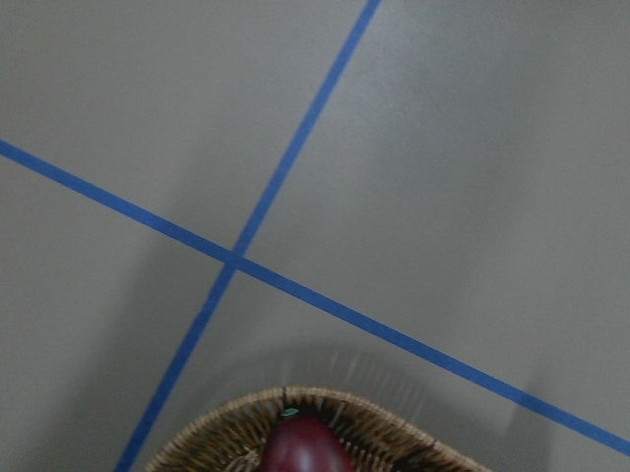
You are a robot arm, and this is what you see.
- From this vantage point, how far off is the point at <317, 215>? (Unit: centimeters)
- Somewhere near 35.2 cm.
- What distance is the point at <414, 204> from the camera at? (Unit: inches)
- Approximately 14.1 in.
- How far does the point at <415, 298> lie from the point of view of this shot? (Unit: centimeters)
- Roughly 34.9 cm from the viewpoint.
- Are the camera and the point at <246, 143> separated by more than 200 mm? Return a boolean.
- True
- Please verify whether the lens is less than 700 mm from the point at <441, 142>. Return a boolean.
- True
